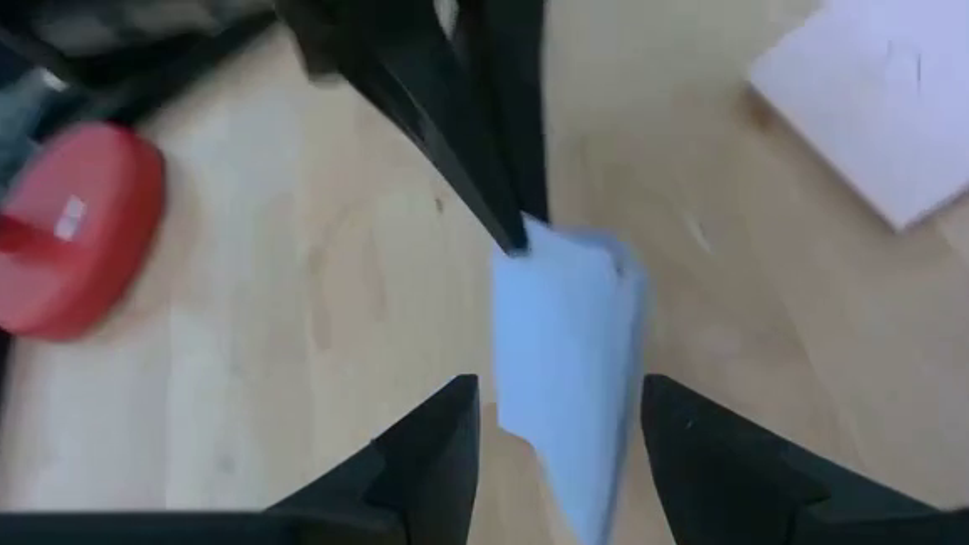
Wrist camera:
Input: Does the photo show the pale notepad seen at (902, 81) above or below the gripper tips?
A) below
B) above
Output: B
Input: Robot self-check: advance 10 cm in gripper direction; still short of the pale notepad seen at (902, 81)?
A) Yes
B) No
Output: B
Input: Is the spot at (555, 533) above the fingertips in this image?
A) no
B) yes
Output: A
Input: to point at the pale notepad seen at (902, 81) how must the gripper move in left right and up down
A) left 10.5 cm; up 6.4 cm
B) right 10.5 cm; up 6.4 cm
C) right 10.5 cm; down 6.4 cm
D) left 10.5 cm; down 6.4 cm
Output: B
